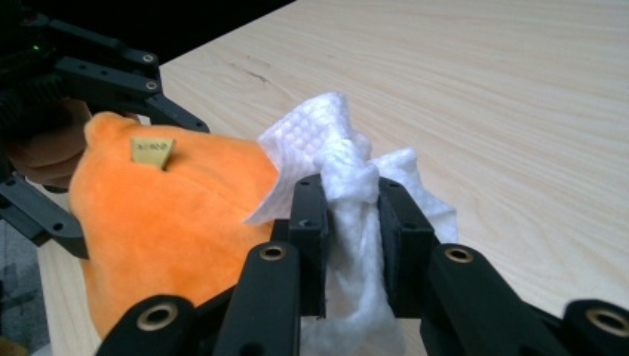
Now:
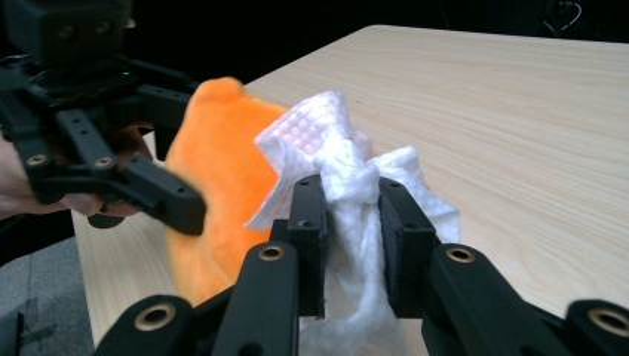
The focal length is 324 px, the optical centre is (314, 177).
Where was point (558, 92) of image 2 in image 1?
[532, 46]
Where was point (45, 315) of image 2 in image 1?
[24, 280]
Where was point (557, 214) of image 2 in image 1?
[516, 167]
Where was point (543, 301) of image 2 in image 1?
[493, 250]
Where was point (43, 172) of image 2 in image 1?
out of view
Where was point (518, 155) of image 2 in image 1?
[485, 109]
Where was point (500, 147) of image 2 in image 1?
[469, 101]
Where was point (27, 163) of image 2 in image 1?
out of view
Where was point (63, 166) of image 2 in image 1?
out of view
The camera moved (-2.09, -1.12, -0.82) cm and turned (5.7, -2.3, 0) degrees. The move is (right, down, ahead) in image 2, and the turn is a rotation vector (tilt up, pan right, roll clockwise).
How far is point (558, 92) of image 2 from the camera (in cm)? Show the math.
Match in image 1: (532, 46)
Lens distortion: small
Corrected for the turn = (532, 46) rotated by (-5.7, 2.3, 0) degrees = (543, 79)
Shift in x = 543 − 558 = -15 px
Pixels from centre = 543 − 314 = 229 px
Depth = (focal length × move right − pixels from centre × move ahead) / shift = (324 × (-2.09) − 229 × (-0.82)) / (-15) = (-677.16 − (-187.78)) / (-15) = -489.38 / (-15) = 32.6 cm
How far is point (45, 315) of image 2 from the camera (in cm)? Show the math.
Match in image 1: (24, 280)
Lens distortion: small
Corrected for the turn = (24, 280) rotated by (-5.7, 2.3, 0) degrees = (37, 312)
Shift in x = 37 − 45 = -8 px, too small to triangulate
Depth by eye ≈ 114.8 cm
